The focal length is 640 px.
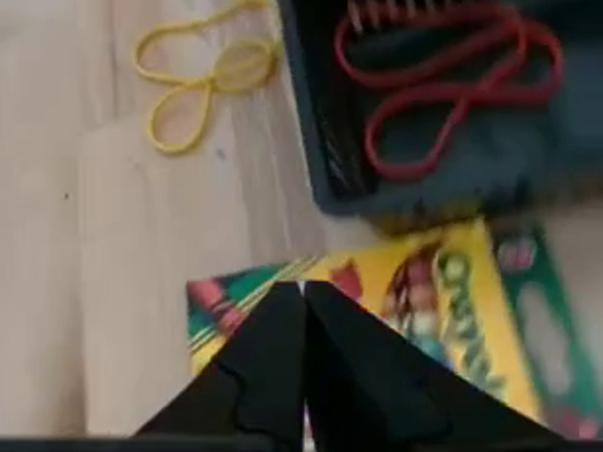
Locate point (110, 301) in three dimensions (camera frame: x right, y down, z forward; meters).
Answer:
(-0.071, 0.028, 0.231)

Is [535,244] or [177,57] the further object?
[177,57]

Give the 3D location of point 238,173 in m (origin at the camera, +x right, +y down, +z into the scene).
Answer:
(-0.025, -0.020, 0.242)

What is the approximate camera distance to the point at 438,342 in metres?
0.186

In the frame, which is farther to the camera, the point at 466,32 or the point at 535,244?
the point at 466,32

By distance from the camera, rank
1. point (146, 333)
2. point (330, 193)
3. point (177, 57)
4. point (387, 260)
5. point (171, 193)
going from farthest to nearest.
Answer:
1. point (177, 57)
2. point (171, 193)
3. point (146, 333)
4. point (387, 260)
5. point (330, 193)

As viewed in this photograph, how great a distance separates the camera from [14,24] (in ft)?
1.026

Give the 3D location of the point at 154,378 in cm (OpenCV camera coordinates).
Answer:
(-5.1, 5.2, 21.5)

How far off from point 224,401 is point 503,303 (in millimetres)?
139

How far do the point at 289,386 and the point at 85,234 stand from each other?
19.8 centimetres

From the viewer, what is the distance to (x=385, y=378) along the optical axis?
0.235ft

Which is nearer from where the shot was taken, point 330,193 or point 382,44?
point 330,193

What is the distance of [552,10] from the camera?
23.7 cm

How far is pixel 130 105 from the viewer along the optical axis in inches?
10.61

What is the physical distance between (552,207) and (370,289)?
6.4 cm

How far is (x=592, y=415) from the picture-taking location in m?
0.181

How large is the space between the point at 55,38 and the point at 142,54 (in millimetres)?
55

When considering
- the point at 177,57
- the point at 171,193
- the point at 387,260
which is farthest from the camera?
the point at 177,57

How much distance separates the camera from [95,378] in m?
0.220

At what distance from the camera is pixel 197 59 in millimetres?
271

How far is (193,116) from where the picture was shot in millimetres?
259

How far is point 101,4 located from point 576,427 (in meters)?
0.268

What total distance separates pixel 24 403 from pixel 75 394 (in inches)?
0.82
